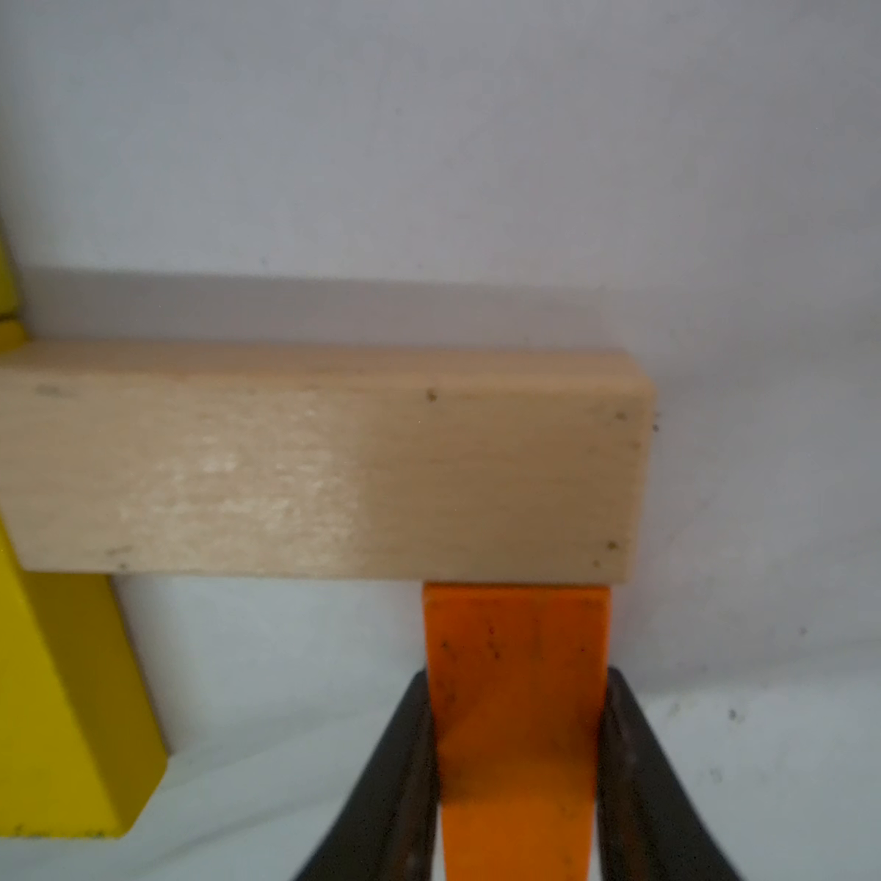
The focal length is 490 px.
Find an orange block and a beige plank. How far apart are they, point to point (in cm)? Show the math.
Orange block: pixel (517, 644), depth: about 7.2 cm
Beige plank: pixel (164, 457), depth: about 6.4 cm
Offset across the image: about 5.3 cm
Depth offset = 7.2 - 6.4 = 0.8 cm
Straight-line distance = sqrt(offset across the image^2 + depth offset^2) = sqrt(5.3^2 + 0.8^2) = 5.4 cm
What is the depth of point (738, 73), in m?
0.060
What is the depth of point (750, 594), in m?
0.089
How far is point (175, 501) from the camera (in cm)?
6.6
